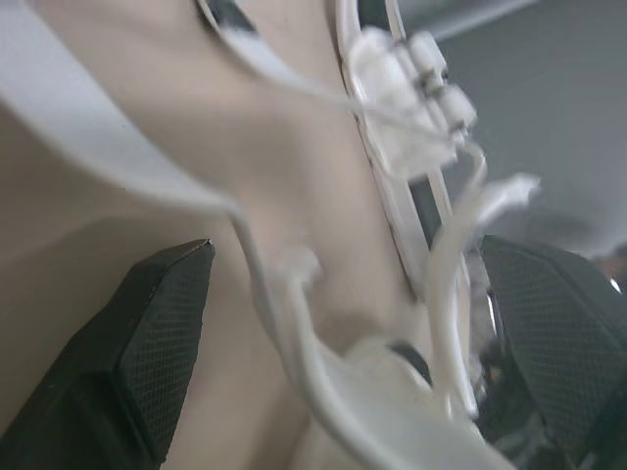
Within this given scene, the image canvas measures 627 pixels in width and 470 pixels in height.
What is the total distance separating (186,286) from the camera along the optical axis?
0.079 m

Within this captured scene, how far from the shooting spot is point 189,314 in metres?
0.080

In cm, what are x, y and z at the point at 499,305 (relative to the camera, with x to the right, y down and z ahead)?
(4.4, 1.9, 9.4)

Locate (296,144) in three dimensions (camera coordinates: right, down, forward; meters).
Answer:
(-0.009, -0.037, 0.168)

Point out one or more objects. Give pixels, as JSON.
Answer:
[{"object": "strap", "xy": [284, 294]}]

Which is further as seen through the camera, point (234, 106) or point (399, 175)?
point (399, 175)

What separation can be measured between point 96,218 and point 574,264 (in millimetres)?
95

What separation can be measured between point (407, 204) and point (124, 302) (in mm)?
244

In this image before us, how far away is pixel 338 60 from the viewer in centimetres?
27.0

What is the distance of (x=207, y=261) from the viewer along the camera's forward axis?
3.44 inches

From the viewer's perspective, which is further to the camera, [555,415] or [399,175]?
[399,175]

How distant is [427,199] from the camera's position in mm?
295

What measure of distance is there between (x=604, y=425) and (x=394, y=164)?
0.230 m

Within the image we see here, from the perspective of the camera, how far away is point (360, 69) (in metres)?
0.263

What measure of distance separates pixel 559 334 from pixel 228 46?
0.130m

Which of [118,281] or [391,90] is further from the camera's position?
[391,90]

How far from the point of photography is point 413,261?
0.298 m

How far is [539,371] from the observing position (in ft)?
0.247
